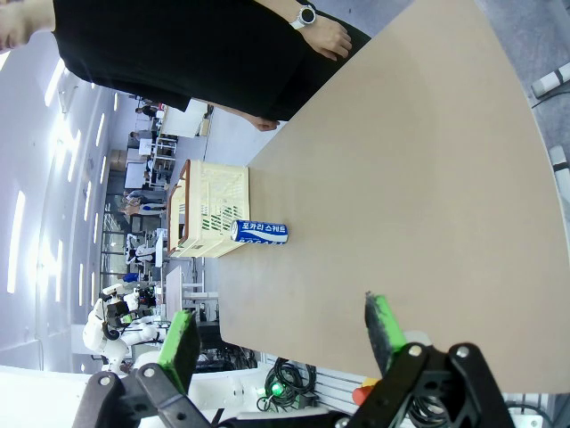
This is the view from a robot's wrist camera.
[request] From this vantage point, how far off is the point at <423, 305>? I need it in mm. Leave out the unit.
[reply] 432
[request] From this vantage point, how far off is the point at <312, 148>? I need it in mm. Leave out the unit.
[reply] 695
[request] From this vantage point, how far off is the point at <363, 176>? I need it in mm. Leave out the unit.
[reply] 554
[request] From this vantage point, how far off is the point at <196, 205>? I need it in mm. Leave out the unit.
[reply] 848
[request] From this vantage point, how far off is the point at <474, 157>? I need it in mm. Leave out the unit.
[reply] 367
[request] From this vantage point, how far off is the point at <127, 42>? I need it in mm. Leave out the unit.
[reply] 557
